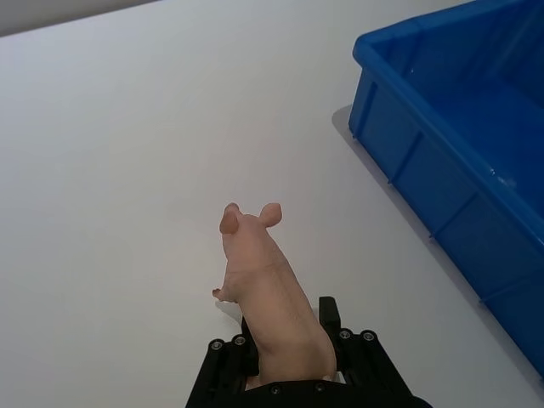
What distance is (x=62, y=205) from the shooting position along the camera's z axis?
20.8 centimetres

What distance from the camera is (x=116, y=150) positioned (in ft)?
0.763

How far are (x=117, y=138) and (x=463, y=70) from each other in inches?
10.71

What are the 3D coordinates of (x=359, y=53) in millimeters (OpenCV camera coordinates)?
(50, -84, 193)

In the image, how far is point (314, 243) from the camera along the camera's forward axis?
0.687 feet

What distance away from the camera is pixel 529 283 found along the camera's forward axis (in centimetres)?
15.6

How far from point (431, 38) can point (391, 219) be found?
0.403ft

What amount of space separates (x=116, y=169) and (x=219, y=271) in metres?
0.102

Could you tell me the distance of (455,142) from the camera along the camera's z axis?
6.20 inches

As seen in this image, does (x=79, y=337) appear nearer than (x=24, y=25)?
Yes

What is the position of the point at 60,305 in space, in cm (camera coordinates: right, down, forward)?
(-11.4, 5.7, 17.7)

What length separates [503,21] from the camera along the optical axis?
24.3 cm

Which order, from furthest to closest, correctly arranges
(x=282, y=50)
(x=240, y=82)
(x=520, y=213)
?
(x=282, y=50), (x=240, y=82), (x=520, y=213)

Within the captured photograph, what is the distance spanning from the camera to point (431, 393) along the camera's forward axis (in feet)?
0.568

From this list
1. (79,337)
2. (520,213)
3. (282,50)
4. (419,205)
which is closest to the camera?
(520,213)

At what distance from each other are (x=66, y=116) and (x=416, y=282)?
0.874 feet

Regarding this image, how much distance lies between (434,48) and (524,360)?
20.1 cm

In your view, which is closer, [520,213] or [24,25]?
[520,213]

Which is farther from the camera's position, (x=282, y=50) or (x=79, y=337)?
(x=282, y=50)

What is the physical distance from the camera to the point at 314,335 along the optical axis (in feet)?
0.463

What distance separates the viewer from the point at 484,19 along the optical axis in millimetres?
231

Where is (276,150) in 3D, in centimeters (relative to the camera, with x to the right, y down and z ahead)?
(0.2, -3.6, 24.5)

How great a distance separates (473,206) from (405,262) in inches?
2.19
